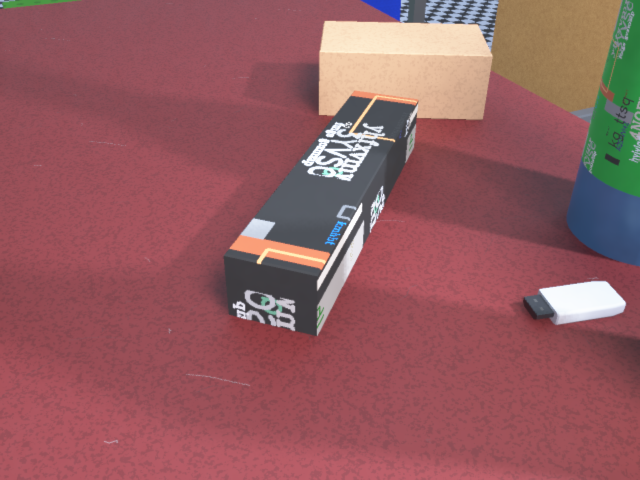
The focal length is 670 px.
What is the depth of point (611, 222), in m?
0.353
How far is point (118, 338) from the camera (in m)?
0.308
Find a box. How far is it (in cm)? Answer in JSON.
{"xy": [320, 216], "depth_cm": 32.7}
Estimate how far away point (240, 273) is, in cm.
30.3
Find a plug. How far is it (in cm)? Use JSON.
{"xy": [575, 302], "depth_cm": 32.0}
